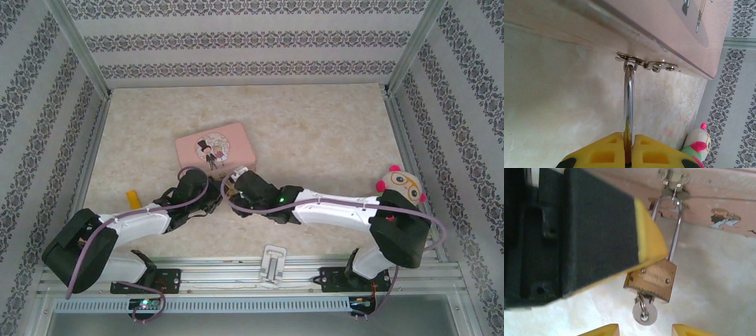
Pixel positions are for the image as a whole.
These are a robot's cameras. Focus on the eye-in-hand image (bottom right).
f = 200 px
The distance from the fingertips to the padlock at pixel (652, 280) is 3.4 cm.
